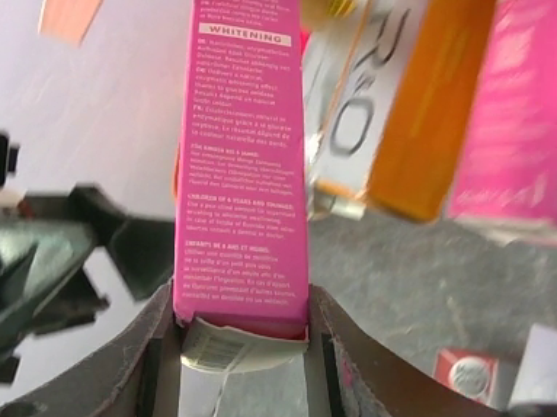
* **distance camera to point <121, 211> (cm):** 40
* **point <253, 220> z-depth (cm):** 14
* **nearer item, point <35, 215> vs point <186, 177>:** point <186, 177>
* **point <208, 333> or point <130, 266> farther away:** point <130, 266>
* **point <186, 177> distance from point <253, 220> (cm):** 2
